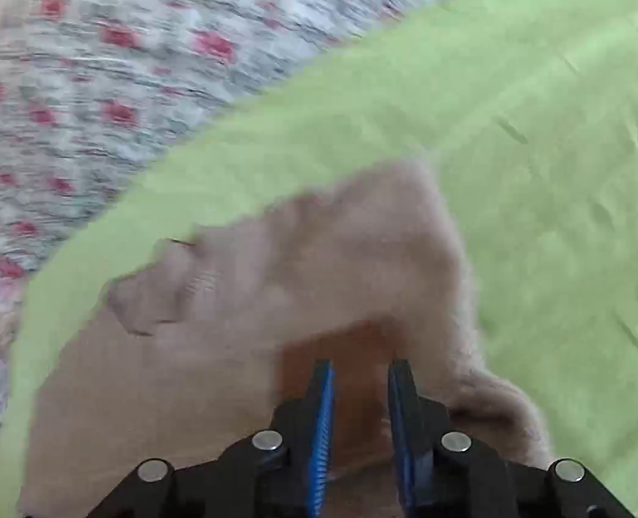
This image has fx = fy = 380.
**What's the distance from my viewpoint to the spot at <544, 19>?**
~0.262 m.

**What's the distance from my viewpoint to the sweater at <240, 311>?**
~0.261 m.

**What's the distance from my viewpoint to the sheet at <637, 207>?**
~0.136 m.

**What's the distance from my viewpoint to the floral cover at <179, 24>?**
~0.347 m.

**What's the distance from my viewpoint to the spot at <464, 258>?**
~0.171 m.

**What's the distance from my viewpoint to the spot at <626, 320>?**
~0.112 m.

